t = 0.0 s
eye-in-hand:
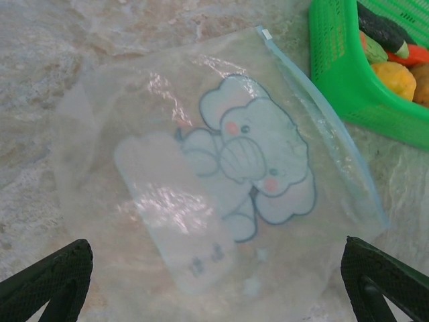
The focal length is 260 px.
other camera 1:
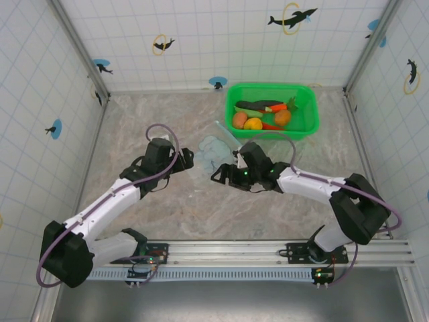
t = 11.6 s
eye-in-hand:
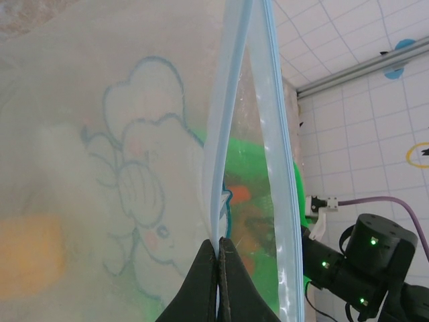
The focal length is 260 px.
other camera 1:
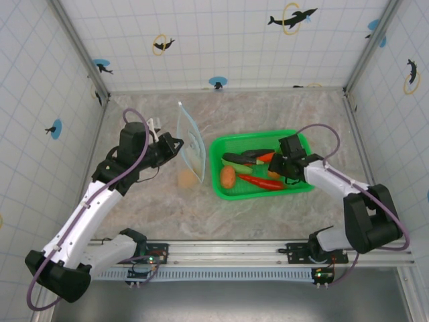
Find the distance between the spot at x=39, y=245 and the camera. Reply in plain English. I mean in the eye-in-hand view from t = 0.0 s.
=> 7.4 inches or so.
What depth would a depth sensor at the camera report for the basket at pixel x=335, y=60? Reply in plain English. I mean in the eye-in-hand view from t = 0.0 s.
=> I'd say 11.5 inches.
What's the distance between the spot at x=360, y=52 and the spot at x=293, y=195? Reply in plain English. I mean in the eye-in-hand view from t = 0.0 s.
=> approx 6.3 inches
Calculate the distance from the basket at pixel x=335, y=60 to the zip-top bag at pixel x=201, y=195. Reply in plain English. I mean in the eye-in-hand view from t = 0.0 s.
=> It's about 8.3 inches.
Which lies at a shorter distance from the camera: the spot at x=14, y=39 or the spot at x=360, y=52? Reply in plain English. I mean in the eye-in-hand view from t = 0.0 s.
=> The spot at x=14, y=39, it seems.
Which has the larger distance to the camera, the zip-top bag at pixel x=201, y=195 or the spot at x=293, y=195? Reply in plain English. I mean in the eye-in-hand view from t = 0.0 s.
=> My answer is the spot at x=293, y=195.
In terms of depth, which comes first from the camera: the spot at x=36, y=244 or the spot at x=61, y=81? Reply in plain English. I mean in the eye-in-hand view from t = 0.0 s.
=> The spot at x=36, y=244 is closer.
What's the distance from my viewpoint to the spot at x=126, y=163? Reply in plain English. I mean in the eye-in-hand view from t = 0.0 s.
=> Close to 9.0 inches.
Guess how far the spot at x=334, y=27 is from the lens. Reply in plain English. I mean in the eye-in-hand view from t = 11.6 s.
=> Roughly 25.9 inches from the viewpoint.
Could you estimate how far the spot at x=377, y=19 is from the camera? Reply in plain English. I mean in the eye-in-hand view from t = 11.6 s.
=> It's roughly 25.0 inches from the lens.
